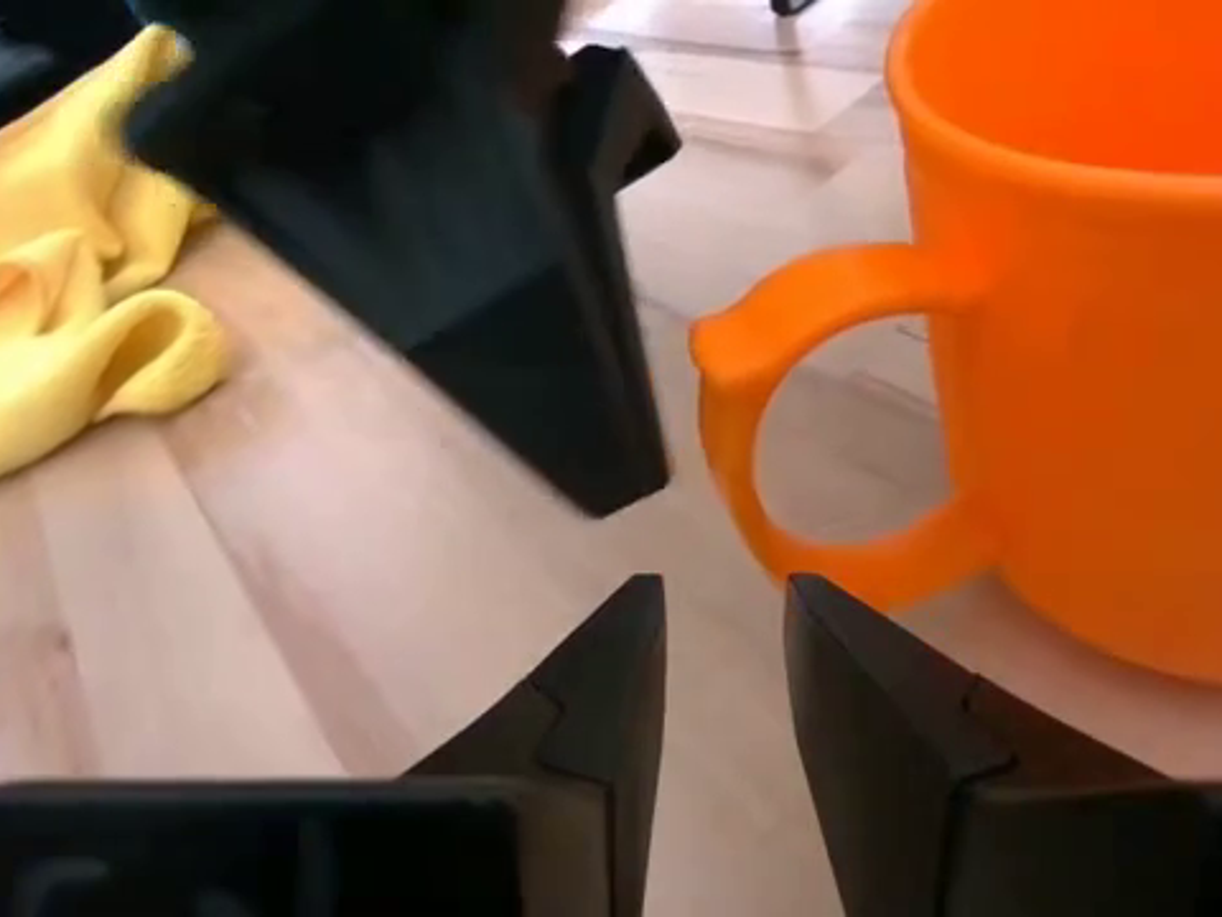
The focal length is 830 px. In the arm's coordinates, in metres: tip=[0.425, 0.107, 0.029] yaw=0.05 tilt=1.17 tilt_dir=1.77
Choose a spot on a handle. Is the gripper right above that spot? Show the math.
Handle: pixel (843, 289)
Where the gripper would land: (812, 758)
Error right in the picture ≈ 0.022 m
Error up in the picture ≈ 0.019 m
Picture right, in the arm's axes = (cos(yaw), sin(yaw)) = (cos(0.05), sin(0.05)) = (0.999, 0.050)
Picture up, in the arm's axes = (-sin(yaw), cos(yaw)) = (-0.050, 0.999)
Move = error right · picture right + error up · picture up = 0.022 · (0.999, 0.050) + 0.019 · (-0.050, 0.999) = (0.021, 0.020) m
New position = tip + move = (0.425, 0.107) + (0.021, 0.020) = (0.446, 0.127) m
Length of the move = √(0.021² + 0.020²) = 0.029 m
Lined up (within 0.02 m)? 0.029 ≥ 0.02, so no
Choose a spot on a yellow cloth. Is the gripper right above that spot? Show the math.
Yellow cloth: pixel (39, 238)
Where the gripper would land: (812, 758)
Error right in the picture ≈ -0.307 m
Error up in the picture ≈ 0.272 m
Picture right, in the arm's axes = (cos(yaw), sin(yaw)) = (cos(0.05), sin(0.05)) = (0.999, 0.050)
Picture up, in the arm's axes = (-sin(yaw), cos(yaw)) = (-0.050, 0.999)
Move = error right · picture right + error up · picture up = -0.307 · (0.999, 0.050) + 0.272 · (-0.050, 0.999) = (-0.320, 0.256) m
New position = tip + move = (0.425, 0.107) + (-0.320, 0.256) = (0.105, 0.363) m
Length of the move = √((-0.320)² + 0.256²) = 0.410 m
Lined up (within 0.02 m)? 0.410 ≥ 0.02, so no
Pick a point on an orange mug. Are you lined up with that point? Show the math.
Orange mug: pixel (1187, 271)
Where the gripper would land: (812, 758)
Error right in the picture ≈ 0.053 m
Error up in the picture ≈ 0.003 m
Picture right, in the arm's axes = (cos(yaw), sin(yaw)) = (cos(0.05), sin(0.05)) = (0.999, 0.050)
Picture up, in the arm's axes = (-sin(yaw), cos(yaw)) = (-0.050, 0.999)
Move = error right · picture right + error up · picture up = 0.053 · (0.999, 0.050) + 0.003 · (-0.050, 0.999) = (0.053, 0.006) m
New position = tip + move = (0.425, 0.107) + (0.053, 0.006) = (0.478, 0.113) m
Length of the move = √(0.053² + 0.006²) = 0.053 m
Lined up (within 0.02 m)? 0.053 ≥ 0.02, so no
